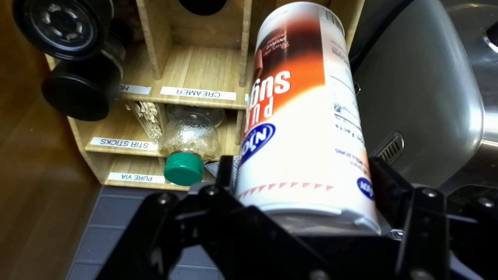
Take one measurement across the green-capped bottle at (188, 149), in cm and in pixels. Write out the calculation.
Real span ≈ 8.8 cm
Endpoints: (184, 185), (194, 107)
Apparent span = √((194 − 184)² + (185 − 107)²) = 79 px
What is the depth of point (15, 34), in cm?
25.7
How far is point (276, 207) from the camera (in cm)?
12.2
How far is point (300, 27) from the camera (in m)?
0.21
